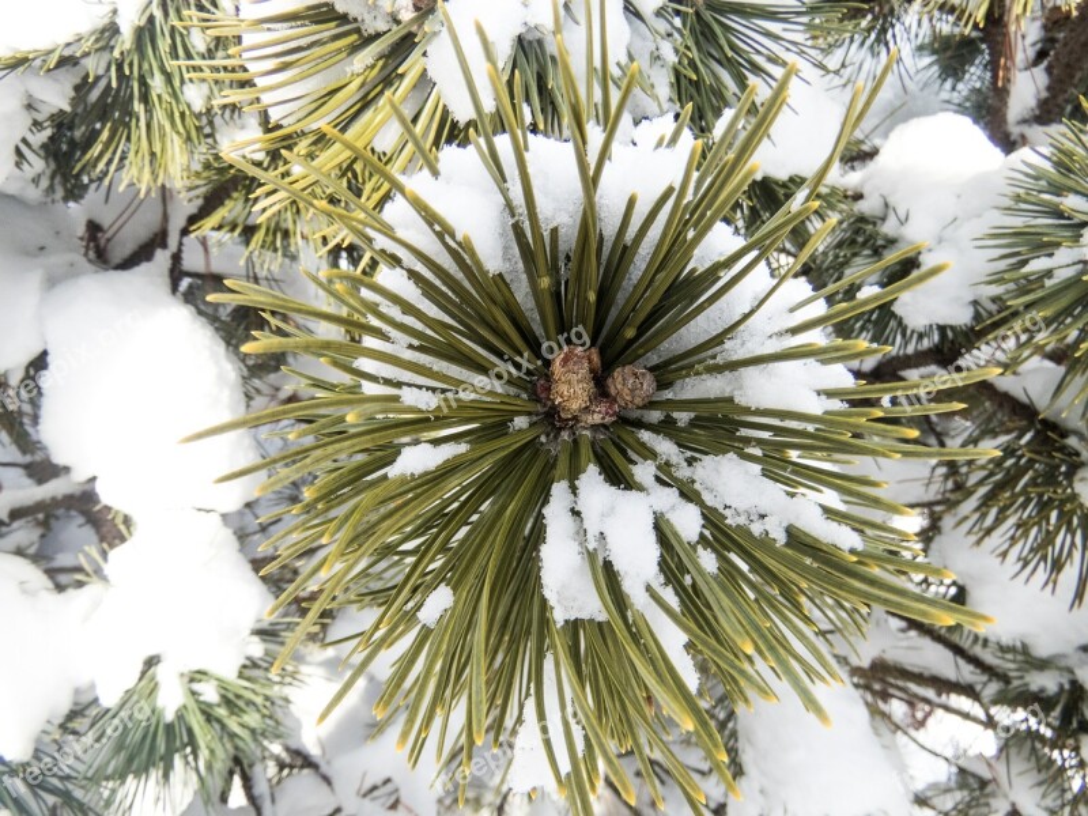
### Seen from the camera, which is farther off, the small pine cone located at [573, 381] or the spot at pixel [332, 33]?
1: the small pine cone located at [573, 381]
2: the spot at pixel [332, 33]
2

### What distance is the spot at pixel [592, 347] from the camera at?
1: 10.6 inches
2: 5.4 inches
2

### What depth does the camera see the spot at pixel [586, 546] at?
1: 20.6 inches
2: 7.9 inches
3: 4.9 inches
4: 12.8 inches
3

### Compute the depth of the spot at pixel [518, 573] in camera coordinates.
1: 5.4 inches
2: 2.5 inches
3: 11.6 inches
1

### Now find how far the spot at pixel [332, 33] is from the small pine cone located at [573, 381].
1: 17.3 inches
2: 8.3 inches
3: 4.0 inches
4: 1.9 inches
3

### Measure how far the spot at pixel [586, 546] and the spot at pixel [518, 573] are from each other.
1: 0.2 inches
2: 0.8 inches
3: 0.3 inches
2

